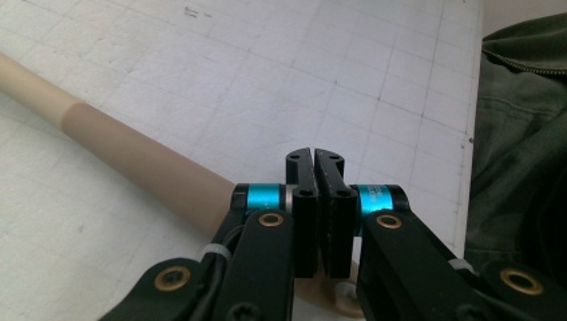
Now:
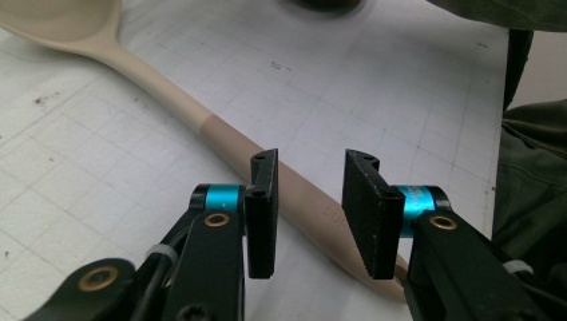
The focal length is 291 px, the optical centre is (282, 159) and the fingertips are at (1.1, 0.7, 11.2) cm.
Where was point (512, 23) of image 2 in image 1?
out of view
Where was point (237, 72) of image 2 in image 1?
[138, 29]
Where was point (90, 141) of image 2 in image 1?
out of view
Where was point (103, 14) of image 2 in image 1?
out of view
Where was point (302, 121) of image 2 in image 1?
[228, 84]
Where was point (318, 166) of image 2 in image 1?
[251, 144]
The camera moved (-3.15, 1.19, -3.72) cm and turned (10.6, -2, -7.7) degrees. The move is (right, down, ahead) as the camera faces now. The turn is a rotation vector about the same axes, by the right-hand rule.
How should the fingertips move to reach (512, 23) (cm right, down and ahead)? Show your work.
In image 1: out of view, so can't triangulate
Depth ≈ 21.0 cm
Right of the camera ≈ 16.9 cm
Down from the camera ≈ -10.0 cm
From the fingertips = (right, down, depth) − fingertips = (16.9, -10.0, 21.0) − (1.1, 0.7, 11.2) = (15.8, -10.7, 9.8) cm
Between the fingers? no
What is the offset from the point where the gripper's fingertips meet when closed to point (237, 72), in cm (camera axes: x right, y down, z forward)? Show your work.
In image 1: (138, 29)
Lens distortion: small
With the camera's turn undone = (138, 29) rotated by (-10.6, 2, 7.7) degrees = (173, 75)
Shift in x = 173 − 237 = -64 px
Pixels from centre = 173 − 282 = -109 px
Depth = (focal length × move right − pixels from centre × move ahead) / shift = (291 × (-3.15) − (-109) × (-3.72)) / (-64) = (-916.65 − 405.48) / (-64) = -1322.13 / (-64) = 20.7 cm
Right of the camera = (x − centre x) × depth / focal length = (237 − 282) × 20.7 / 291 = -3.2 cm
Down from the camera = (y − centre y) × depth / focal length = (72 − 159) × 20.7 / 291 = -6.2 cm
From the fingertips = (right, down, depth) − fingertips = (-3.2, -6.2, 20.7) − (1.1, 0.7, 11.2) = (-4.3, -6.9, 9.5) cm
Between the fingers? no
